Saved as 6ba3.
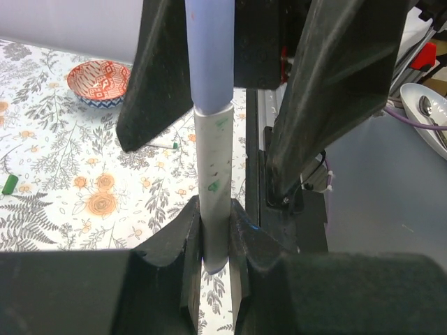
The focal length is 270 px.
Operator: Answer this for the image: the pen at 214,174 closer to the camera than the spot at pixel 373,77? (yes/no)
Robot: Yes
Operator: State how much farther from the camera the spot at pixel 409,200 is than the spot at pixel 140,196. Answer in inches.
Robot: 4.4in
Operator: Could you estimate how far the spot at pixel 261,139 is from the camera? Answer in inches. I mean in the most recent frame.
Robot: 23.2in
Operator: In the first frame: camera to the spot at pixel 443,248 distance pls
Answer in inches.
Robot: 20.1in
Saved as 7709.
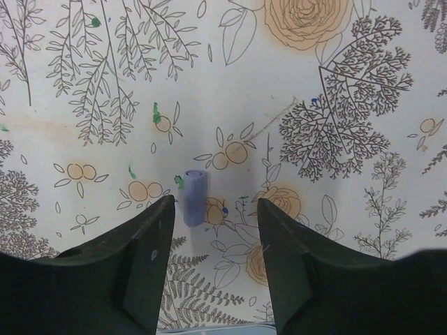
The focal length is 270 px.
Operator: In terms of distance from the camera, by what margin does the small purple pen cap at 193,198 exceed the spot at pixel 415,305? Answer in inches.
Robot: 4.8in
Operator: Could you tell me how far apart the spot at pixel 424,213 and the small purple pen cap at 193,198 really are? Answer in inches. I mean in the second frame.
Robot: 5.5in
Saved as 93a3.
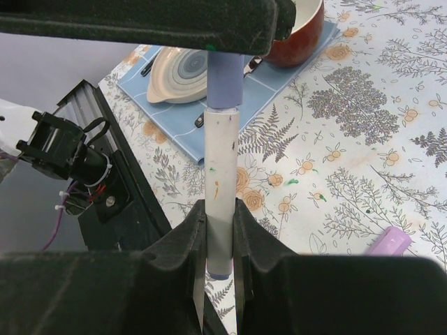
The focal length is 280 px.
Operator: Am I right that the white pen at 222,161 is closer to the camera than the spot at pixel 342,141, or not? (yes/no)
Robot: Yes
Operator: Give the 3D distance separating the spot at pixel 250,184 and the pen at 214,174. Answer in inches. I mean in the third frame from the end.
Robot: 16.8in
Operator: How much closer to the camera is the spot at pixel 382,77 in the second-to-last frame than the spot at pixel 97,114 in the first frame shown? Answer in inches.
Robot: 15.9in
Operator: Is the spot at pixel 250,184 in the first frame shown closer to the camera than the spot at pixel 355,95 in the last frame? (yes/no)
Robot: No
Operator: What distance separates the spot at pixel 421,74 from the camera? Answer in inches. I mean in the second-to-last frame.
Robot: 5.3in
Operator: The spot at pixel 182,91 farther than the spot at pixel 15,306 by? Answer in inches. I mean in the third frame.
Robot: 18.0in
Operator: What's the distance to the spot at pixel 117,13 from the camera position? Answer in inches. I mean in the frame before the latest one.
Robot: 4.9in
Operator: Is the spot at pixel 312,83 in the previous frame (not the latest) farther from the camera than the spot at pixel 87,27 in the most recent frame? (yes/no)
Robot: Yes
